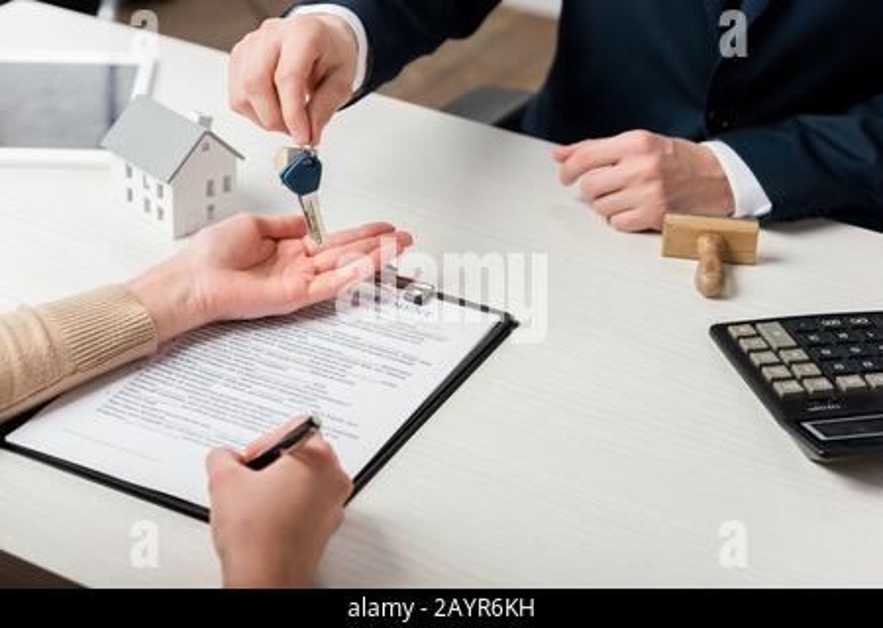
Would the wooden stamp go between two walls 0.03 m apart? no
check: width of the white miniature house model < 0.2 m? yes
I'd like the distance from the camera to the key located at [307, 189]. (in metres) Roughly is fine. 1.4 m
